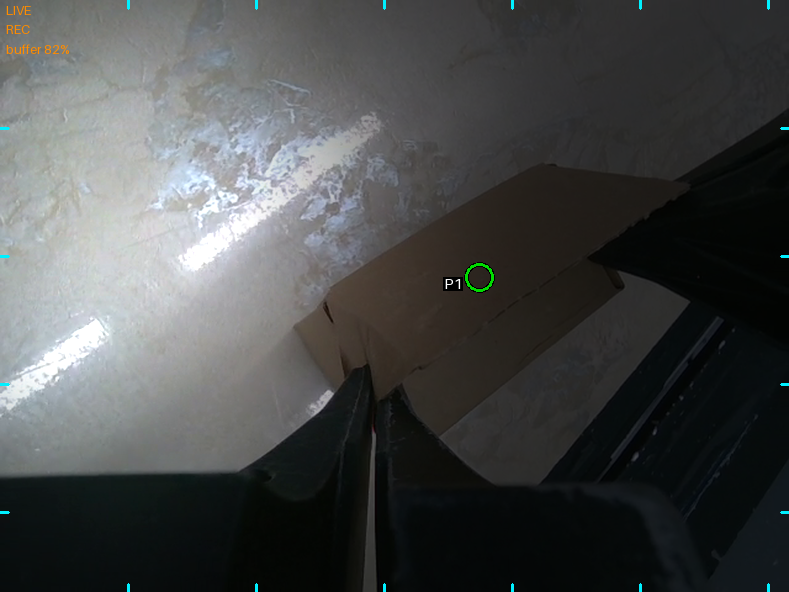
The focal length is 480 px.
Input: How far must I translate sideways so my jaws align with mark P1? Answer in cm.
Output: 3.0 right
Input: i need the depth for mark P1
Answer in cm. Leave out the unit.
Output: 13.7
